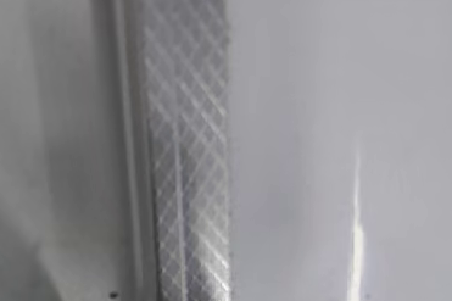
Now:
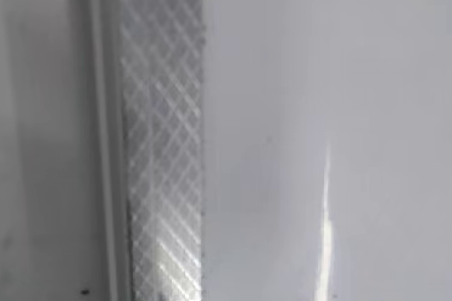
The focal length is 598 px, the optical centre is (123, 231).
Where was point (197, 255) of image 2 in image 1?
[225, 256]
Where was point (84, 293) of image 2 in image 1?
[112, 296]
